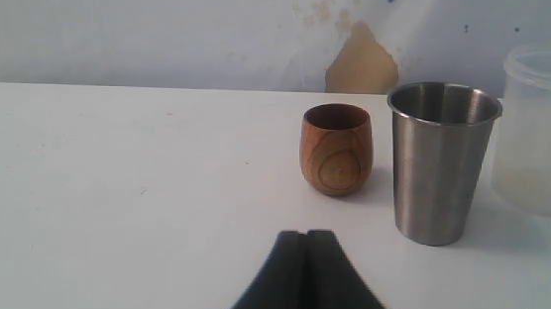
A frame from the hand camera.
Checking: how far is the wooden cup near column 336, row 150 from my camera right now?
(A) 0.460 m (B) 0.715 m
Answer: A
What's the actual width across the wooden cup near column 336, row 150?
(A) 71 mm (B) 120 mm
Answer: A
